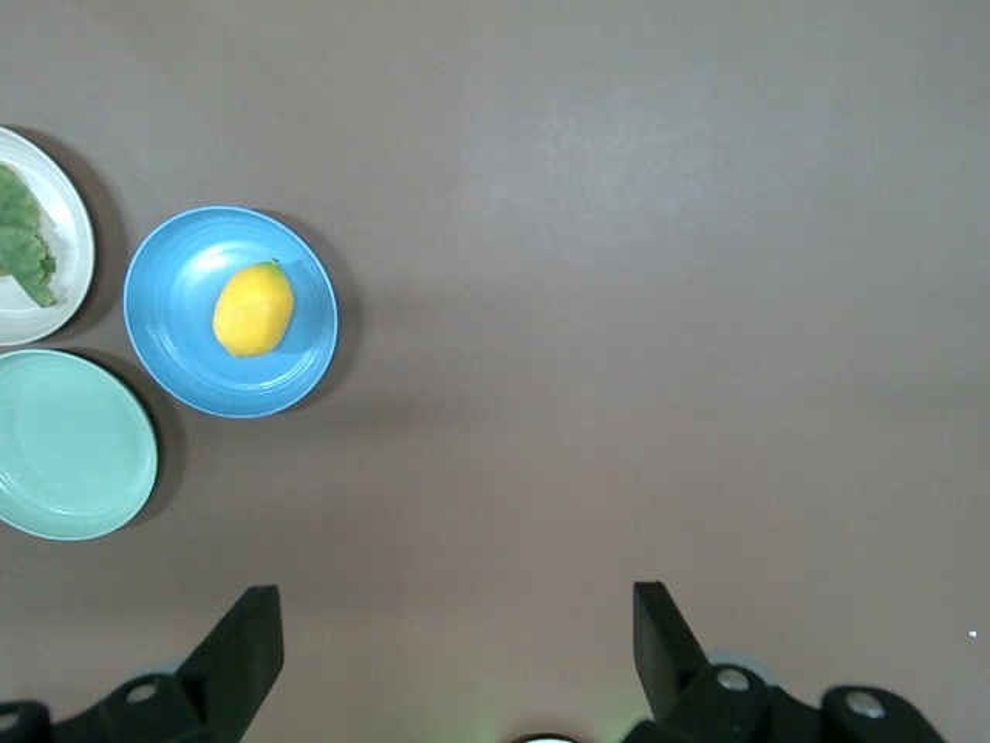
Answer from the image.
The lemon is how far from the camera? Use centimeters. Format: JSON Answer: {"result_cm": 51.3}
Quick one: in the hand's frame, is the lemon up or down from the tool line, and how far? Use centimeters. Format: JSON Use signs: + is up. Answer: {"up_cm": 8.0}
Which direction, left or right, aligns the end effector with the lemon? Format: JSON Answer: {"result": "left"}
